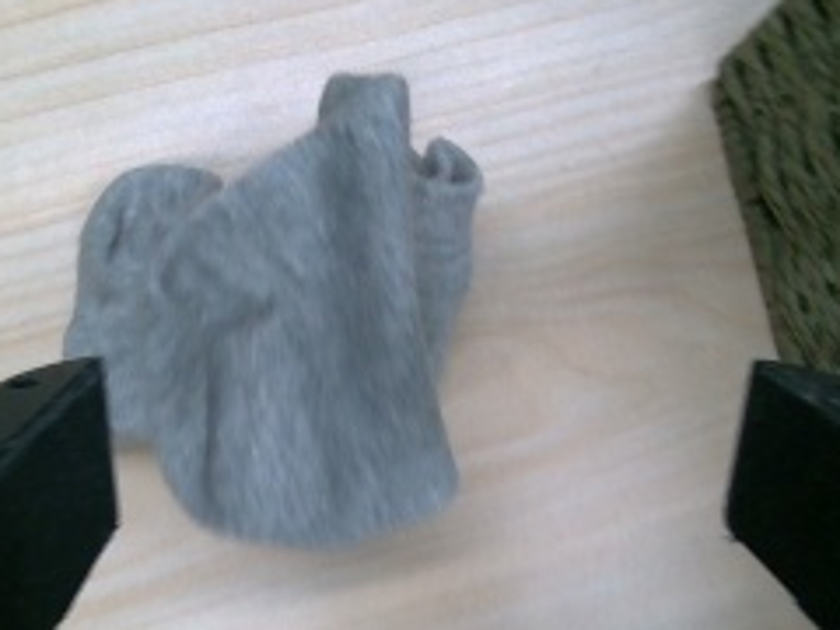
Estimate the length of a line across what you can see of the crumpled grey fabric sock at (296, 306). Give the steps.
Physical size ≈ 9.3 cm
Opposite edges: (79, 288), (452, 319)
Size in the image = √((452 − 79)² + (319 − 288)²) = 374 px
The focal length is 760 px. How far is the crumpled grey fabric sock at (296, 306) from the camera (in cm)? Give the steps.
Distance from the camera = focal length × physical size ÷ size in the image = 760 × 9.3 ÷ 374 = 18.9 cm
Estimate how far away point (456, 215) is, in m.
0.183
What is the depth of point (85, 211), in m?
0.200
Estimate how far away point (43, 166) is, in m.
0.200
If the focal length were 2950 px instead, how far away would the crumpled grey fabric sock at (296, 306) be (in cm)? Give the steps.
Distance from the camera = focal length × physical size ÷ size in the image = 2950 × 9.3 ÷ 374 = 73.4 cm
